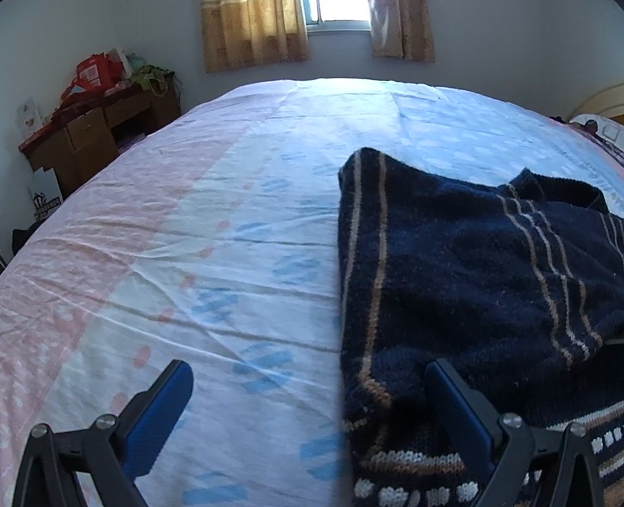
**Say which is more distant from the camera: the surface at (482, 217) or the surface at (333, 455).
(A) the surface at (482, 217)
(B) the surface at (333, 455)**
(A)

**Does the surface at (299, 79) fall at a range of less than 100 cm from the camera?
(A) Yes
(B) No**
(B)

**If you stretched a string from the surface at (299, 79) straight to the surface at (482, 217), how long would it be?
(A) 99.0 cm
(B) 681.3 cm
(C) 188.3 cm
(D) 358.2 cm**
(C)

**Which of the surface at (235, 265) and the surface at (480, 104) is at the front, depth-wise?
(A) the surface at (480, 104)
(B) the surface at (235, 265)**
(B)

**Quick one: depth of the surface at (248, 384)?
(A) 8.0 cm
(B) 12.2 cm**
(B)

